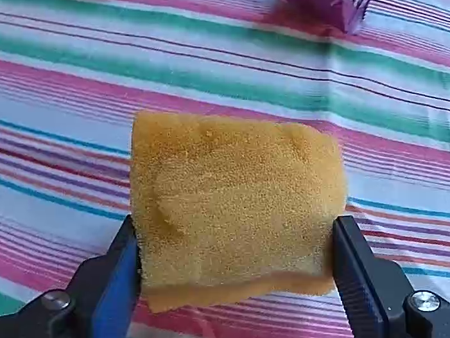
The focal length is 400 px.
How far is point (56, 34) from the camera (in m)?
0.214
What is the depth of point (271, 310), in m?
0.135
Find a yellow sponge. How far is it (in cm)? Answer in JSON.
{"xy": [234, 204], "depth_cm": 11.3}
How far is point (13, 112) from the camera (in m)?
0.176
